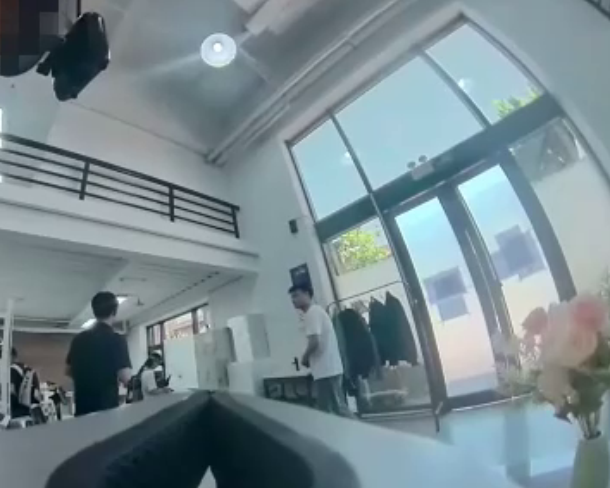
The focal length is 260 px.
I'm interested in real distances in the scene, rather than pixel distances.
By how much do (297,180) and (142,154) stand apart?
2449mm

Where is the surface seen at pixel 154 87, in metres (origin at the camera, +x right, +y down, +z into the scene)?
(-2.338, -2.744, 3.532)

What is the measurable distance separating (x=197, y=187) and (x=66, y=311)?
398.6 cm

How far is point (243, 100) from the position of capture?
4.461 m

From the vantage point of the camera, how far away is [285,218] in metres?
3.863

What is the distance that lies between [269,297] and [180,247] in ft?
4.880

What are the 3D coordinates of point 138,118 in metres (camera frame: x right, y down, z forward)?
(-2.713, -2.280, 3.646)

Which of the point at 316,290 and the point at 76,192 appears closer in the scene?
the point at 76,192

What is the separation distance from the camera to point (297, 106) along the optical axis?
3.963 m

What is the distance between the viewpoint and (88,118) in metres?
2.890

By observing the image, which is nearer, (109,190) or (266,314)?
(109,190)

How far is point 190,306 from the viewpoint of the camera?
15.366 ft

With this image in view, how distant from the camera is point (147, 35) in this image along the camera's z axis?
286.3 cm

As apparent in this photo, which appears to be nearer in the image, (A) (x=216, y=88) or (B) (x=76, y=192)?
(B) (x=76, y=192)

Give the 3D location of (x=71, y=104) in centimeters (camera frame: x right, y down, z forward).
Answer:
(-345.5, -236.0, 274.0)

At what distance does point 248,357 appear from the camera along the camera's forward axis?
3.415 metres

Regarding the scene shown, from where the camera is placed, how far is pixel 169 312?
496.7 centimetres

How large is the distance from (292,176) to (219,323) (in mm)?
2694

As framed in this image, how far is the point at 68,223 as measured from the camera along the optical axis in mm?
1961

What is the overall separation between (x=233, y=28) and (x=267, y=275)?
3.785 m

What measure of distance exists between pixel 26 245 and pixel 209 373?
10.510 feet
